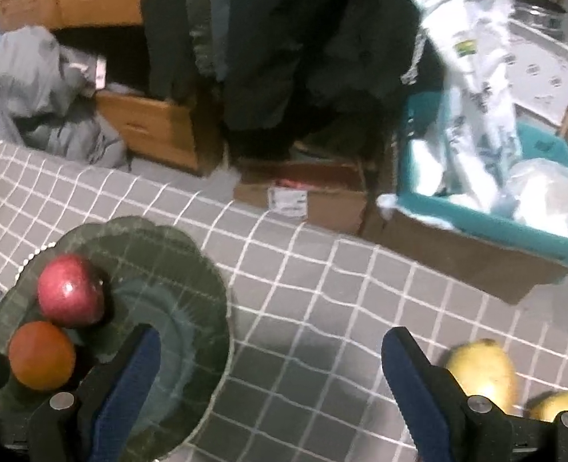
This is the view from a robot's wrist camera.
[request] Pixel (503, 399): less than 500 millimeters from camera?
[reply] yes
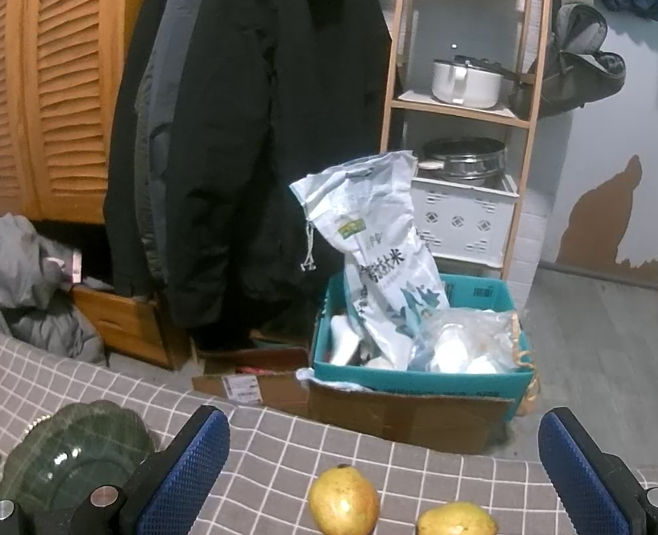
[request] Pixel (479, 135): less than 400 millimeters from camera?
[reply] no
